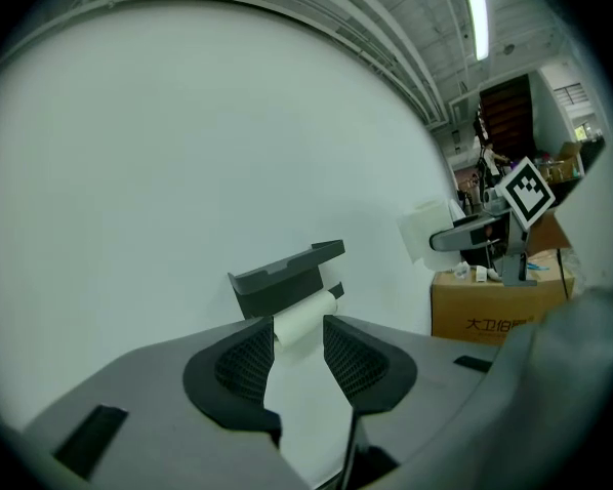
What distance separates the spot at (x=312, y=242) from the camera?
Measured from the camera, the spot at (x=312, y=242) is 336 millimeters away.
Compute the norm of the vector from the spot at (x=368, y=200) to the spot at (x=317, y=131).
Measured point to point, the spot at (x=368, y=200) and the spot at (x=317, y=131) are 269 millimeters apart.
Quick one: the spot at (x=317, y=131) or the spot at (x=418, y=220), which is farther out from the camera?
For the spot at (x=418, y=220) versus the spot at (x=317, y=131), the deeper object is the spot at (x=317, y=131).
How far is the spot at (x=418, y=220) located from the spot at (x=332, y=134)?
A straight line from the spot at (x=418, y=220) to the spot at (x=332, y=134) would be 402 millimeters long.
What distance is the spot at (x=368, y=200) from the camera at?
From where the picture was taken, the spot at (x=368, y=200) is about 485 millimeters away.
